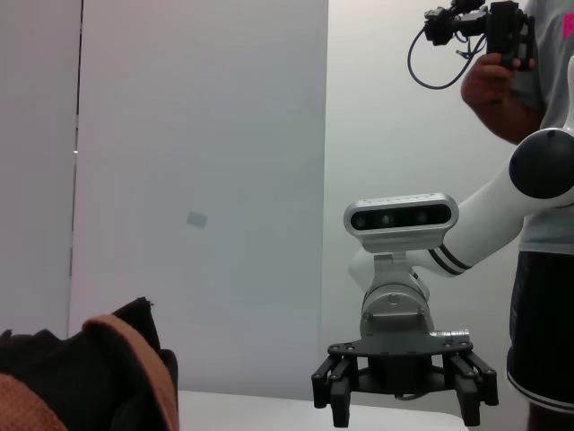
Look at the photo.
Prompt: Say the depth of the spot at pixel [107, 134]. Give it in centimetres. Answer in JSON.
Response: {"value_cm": 86.7}

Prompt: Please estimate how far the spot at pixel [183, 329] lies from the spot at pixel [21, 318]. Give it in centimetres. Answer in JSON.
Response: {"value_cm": 23.2}

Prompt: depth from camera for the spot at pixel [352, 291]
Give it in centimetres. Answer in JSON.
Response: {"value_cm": 164.0}

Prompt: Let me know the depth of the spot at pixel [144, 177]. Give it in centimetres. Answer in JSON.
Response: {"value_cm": 86.9}

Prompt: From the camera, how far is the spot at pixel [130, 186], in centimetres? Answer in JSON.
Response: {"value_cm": 86.8}

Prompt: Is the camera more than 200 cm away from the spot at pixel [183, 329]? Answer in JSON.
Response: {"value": false}

